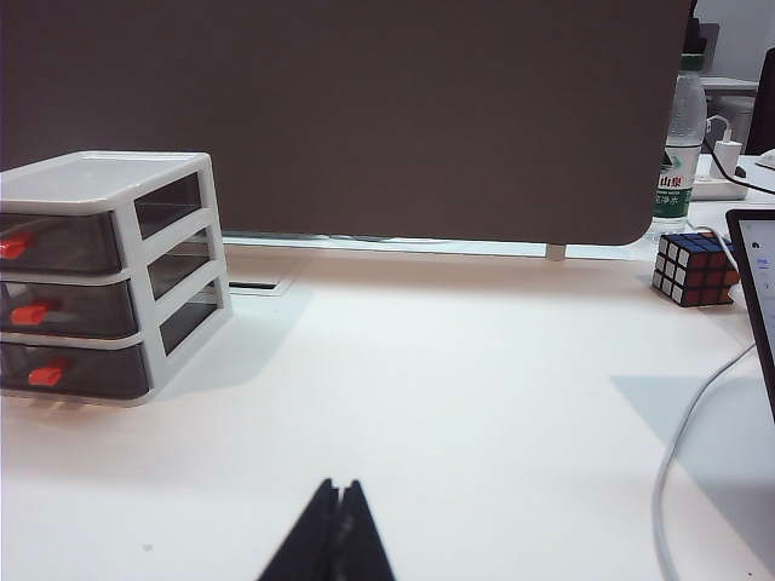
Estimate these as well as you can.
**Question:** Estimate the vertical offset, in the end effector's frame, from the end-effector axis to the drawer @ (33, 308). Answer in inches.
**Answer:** down 5.2

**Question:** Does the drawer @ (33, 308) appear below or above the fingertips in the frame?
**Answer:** above

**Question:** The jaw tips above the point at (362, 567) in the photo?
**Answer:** yes

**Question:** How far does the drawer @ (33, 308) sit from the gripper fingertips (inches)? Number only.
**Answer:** 15.0

